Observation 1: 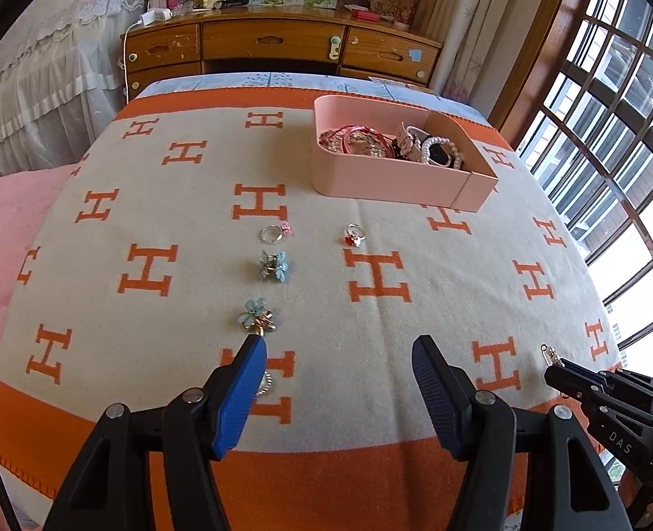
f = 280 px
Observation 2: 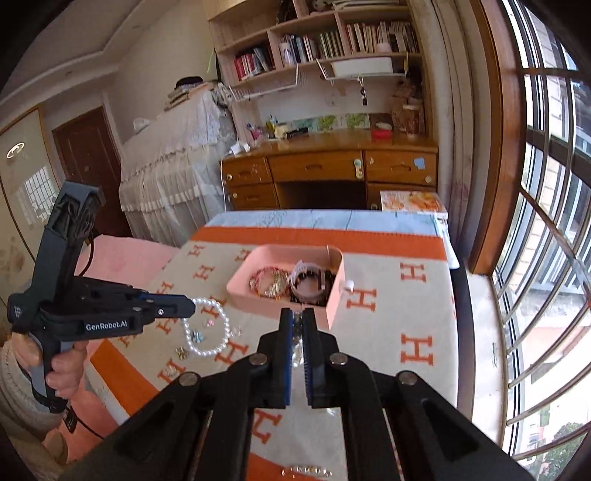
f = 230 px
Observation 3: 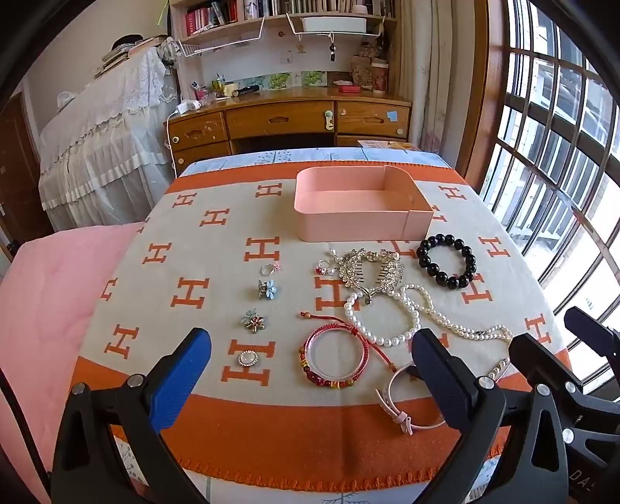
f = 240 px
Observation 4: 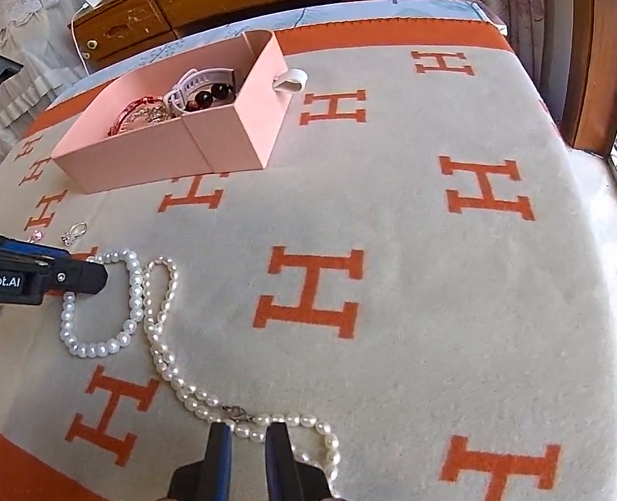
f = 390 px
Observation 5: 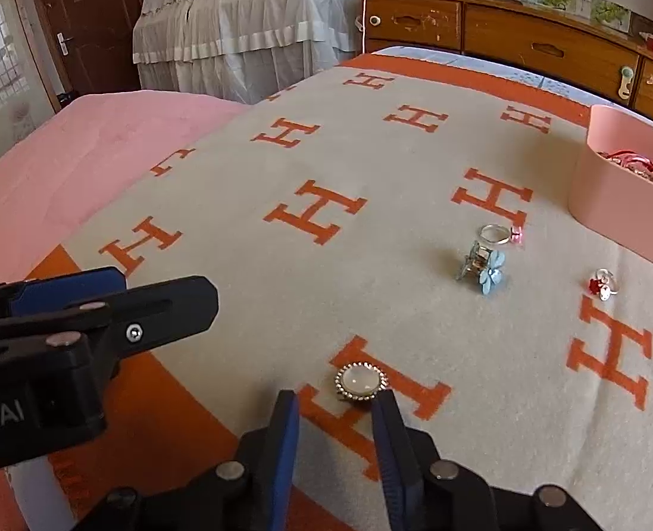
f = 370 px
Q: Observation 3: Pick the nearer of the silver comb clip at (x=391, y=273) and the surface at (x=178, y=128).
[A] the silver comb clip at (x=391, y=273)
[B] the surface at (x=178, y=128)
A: A
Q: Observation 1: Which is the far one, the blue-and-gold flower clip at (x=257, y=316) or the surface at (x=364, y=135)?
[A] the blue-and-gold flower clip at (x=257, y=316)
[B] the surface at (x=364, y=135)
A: B
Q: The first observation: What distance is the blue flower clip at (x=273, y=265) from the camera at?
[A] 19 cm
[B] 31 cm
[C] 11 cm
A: A
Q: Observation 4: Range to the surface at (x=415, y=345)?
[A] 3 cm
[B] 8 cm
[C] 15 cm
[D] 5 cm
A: C
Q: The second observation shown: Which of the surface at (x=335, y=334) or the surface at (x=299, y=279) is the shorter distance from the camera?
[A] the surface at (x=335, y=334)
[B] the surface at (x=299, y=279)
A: A
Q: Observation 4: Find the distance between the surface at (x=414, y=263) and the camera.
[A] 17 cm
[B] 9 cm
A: A
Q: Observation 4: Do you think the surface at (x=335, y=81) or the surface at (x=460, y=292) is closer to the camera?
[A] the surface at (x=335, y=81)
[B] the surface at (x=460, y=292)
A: B
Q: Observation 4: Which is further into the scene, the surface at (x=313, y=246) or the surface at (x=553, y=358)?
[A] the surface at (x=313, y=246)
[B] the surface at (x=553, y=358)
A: A
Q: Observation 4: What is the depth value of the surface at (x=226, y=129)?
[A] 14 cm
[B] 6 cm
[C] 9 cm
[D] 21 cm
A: D
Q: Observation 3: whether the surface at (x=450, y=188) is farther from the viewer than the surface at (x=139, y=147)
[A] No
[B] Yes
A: A
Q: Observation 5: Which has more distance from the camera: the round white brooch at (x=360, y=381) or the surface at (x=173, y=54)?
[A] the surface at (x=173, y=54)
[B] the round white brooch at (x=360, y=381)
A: A
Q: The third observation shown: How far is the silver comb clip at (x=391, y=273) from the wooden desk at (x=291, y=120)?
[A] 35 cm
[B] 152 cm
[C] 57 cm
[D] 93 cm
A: D
